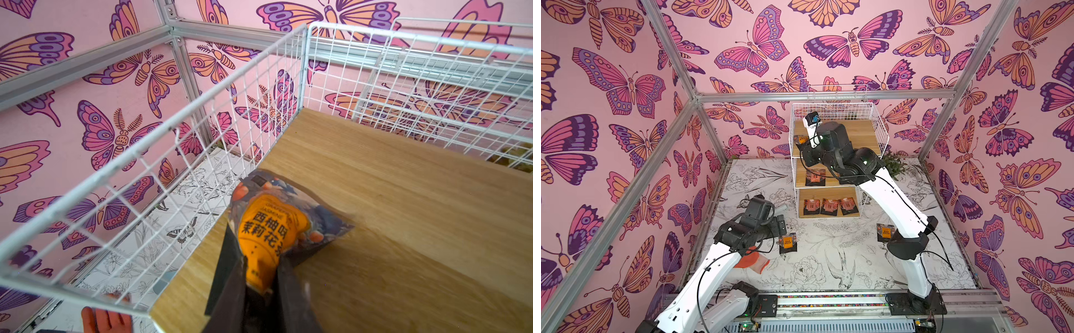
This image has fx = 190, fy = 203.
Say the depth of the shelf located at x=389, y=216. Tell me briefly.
Maybe 11.5cm.

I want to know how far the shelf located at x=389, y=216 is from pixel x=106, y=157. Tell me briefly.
Close to 62.6cm.

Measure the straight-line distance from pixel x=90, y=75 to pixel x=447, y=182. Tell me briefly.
~61.5cm

